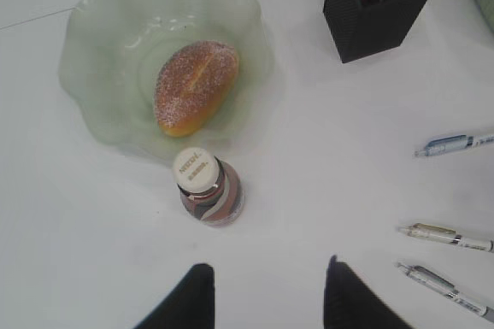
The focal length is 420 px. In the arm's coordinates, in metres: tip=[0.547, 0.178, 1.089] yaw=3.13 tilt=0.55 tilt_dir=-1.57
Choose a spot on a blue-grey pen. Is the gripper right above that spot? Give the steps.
Blue-grey pen: pixel (458, 143)
Where the gripper would land: (266, 270)
Error right in the picture ≈ 0.205 m
Error up in the picture ≈ 0.138 m
Picture right, in the arm's axes = (cos(yaw), sin(yaw)) = (cos(3.13), sin(3.13)) = (-1.000, 0.012)
Picture up, in the arm's axes = (-sin(yaw), cos(yaw)) = (-0.012, -1.000)
Move = error right × picture right + error up × picture up = 0.205 × (-1.000, 0.012) + 0.138 × (-0.012, -1.000) = (-0.207, -0.136) m
Target = tip + move = (0.547, 0.178) + (-0.207, -0.136) = (0.340, 0.042) m
Length of the move = √((-0.207)² + (-0.136)²) = 0.248 m
Lined up (within 0.02 m)? 0.248 ≥ 0.02, so no
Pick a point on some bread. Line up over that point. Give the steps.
Bread: pixel (196, 80)
Where the gripper would land: (266, 270)
Error right in the picture ≈ -0.071 m
Error up in the picture ≈ 0.183 m
Picture right, in the arm's axes = (cos(yaw), sin(yaw)) = (cos(3.13), sin(3.13)) = (-1.000, 0.012)
Picture up, in the arm's axes = (-sin(yaw), cos(yaw)) = (-0.012, -1.000)
Move = error right × picture right + error up × picture up = -0.071 × (-1.000, 0.012) + 0.183 × (-0.012, -1.000) = (0.069, -0.184) m
Target = tip + move = (0.547, 0.178) + (0.069, -0.184) = (0.616, -0.006) m
Length of the move = √(0.069² + (-0.184)²) = 0.197 m
Lined up to begin with (within 0.02 m)? 0.197 ≥ 0.02, so no
